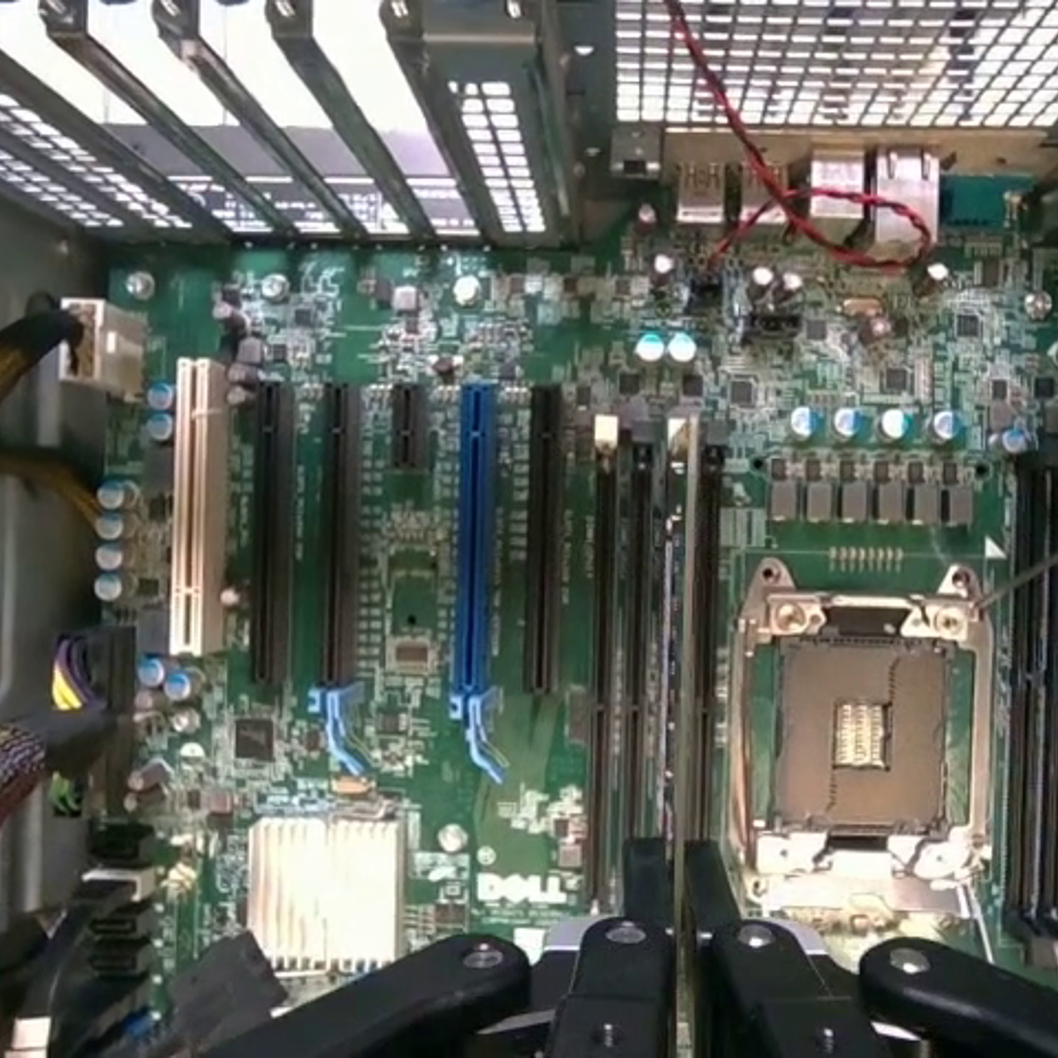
From this photo, how wide is the CPU socket (centimetres)? Digits only. 7.8
Give me the depth of the CPU socket. (Unit: centimetres) Digits only. 25.9
